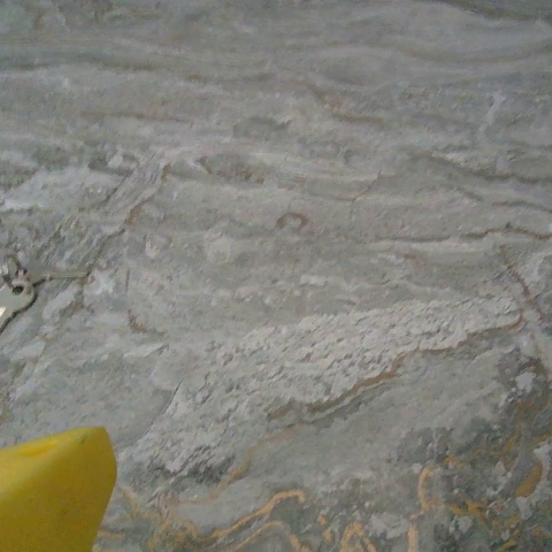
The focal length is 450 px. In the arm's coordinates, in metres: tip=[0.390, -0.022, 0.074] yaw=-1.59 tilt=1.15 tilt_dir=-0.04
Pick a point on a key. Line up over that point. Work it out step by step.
Key: at (9, 301)
Going straight down, the gripper lands at: (331, 510)
Gap right in the picture ≈ -0.130 m
Gap up in the picture ≈ 0.076 m
Picture right, in the arm's axes = (cos(yaw), sin(yaw)) = (cos(-1.59), sin(-1.59)) = (-0.019, -1.000)
Picture up, in the arm's axes = (-sin(yaw), cos(yaw)) = (1.000, -0.019)
Move = gap right * picture right + gap up * picture up = -0.130 * (-0.019, -1.000) + 0.076 * (1.000, -0.019) = (0.078, 0.129) m
Target = tip + move = (0.390, -0.022) + (0.078, 0.129) = (0.468, 0.107) m
Length of the move = sqrt(0.078^2 + 0.129^2) = 0.151 m
Lined up before the move (within 0.02 m)? 0.151 >= 0.02, so no
